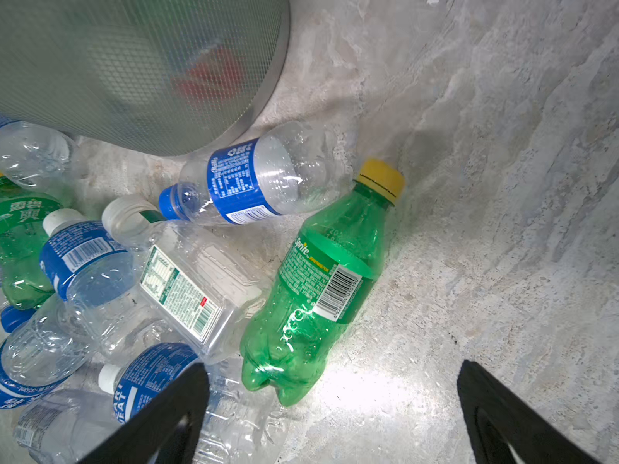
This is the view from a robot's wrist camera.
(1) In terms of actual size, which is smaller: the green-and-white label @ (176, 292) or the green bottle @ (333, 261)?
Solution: The green-and-white label.
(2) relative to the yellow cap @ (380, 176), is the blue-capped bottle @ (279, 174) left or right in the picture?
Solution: Left.
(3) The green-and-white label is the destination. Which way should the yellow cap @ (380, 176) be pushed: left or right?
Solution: Left.
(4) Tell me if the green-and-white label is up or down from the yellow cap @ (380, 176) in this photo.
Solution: Down.
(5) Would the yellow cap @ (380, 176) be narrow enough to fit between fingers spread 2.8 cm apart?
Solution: Yes.
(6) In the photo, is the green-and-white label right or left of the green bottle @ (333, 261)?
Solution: Left.
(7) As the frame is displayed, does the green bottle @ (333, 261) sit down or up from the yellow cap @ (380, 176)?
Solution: Down.
